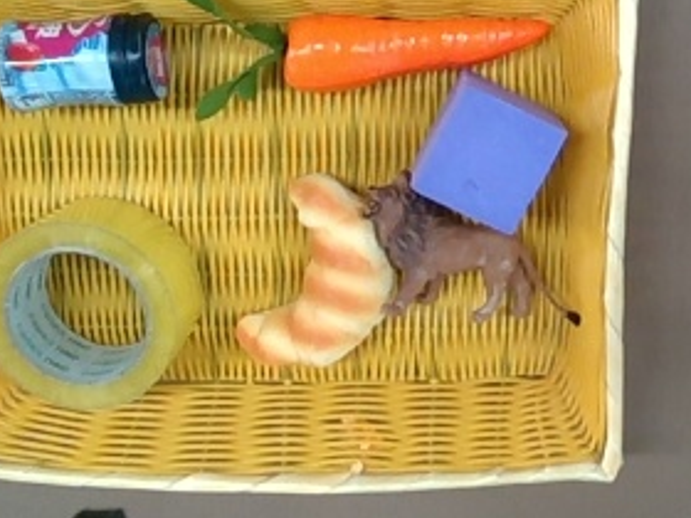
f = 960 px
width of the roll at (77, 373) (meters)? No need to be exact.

About 0.11 meters, judging by the image.

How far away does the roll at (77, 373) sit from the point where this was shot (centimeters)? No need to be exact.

Approximately 54 centimeters.

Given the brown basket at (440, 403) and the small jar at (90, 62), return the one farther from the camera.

The more distant is the brown basket.

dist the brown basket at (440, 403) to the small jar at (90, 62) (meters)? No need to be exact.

Just about 0.27 meters.

